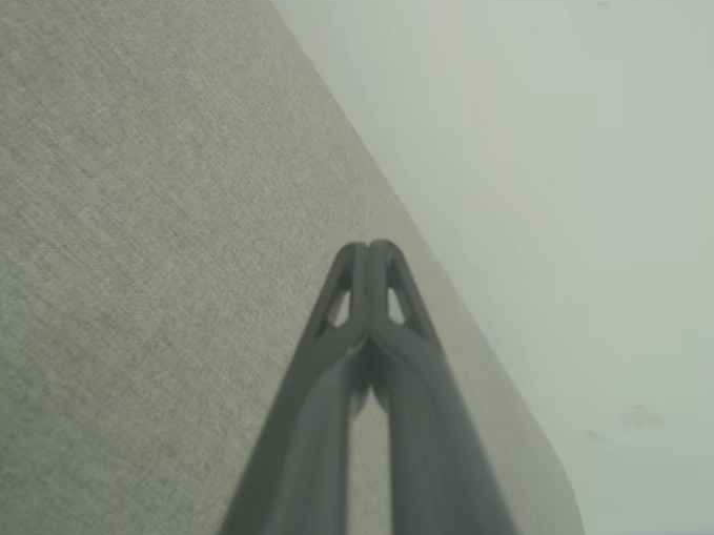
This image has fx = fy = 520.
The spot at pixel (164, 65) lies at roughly 23.2 cm from the camera.
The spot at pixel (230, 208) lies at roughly 24.0 cm from the camera.
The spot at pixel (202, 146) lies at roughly 23.6 cm from the camera.
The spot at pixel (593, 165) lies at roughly 62.8 cm from the camera.
